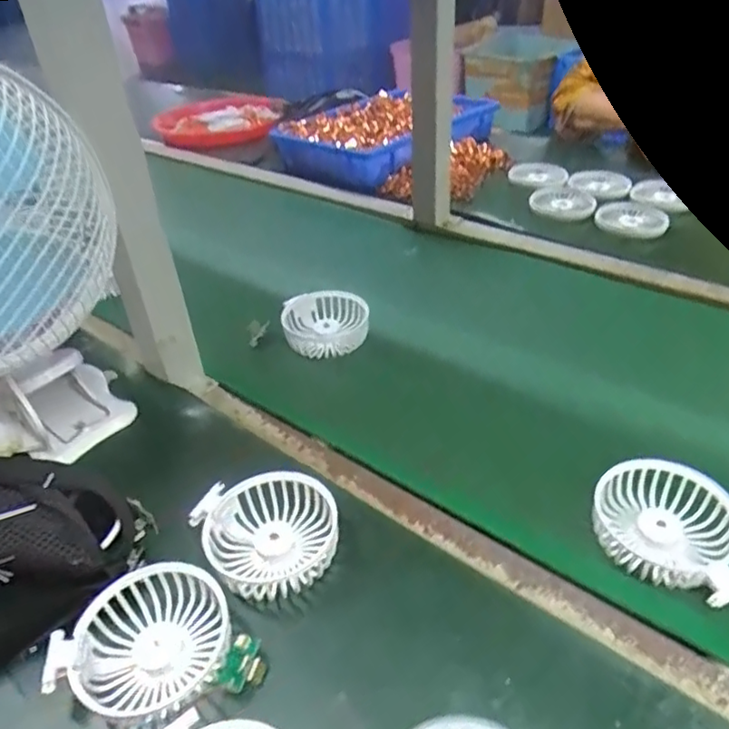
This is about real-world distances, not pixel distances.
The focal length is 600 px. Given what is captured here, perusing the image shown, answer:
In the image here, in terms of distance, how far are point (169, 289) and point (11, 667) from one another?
0.938 ft

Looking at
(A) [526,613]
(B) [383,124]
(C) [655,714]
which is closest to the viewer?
(C) [655,714]

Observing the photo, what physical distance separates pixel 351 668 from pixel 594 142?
0.98 metres

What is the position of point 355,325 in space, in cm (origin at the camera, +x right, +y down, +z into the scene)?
(-0.9, -4.0, 60.6)

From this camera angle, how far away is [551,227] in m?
0.82

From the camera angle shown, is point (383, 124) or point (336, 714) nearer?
point (336, 714)

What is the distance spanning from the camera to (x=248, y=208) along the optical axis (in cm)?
88.1

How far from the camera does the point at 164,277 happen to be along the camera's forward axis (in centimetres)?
48.8

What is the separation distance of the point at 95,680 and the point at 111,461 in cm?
18.4

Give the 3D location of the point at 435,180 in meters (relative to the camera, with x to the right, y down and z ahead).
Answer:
(0.094, -0.241, 0.786)

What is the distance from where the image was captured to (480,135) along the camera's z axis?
106.0 centimetres

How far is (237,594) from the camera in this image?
0.39 metres

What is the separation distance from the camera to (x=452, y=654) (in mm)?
358

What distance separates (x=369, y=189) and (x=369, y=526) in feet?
2.04

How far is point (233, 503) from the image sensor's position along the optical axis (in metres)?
0.43

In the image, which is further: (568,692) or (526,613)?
(526,613)

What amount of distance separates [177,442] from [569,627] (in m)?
0.32

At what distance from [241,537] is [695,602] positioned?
300 millimetres

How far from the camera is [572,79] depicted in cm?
102.2

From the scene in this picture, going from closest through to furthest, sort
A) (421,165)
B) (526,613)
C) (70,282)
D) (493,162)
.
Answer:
1. (526,613)
2. (70,282)
3. (421,165)
4. (493,162)

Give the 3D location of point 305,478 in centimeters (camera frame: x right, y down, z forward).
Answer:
(-4.3, 8.2, 43.4)

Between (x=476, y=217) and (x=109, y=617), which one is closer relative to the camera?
(x=109, y=617)

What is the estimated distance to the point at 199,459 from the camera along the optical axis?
0.48m
